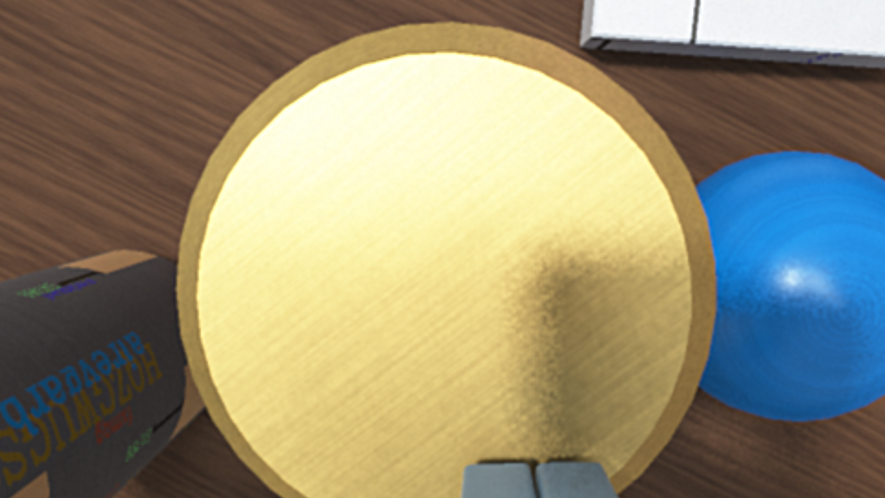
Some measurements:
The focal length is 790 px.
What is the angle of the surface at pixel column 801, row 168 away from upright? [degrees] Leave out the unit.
25
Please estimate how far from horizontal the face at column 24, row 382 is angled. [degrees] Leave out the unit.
90
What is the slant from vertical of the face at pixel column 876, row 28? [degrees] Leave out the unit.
90
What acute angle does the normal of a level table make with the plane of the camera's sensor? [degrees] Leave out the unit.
82
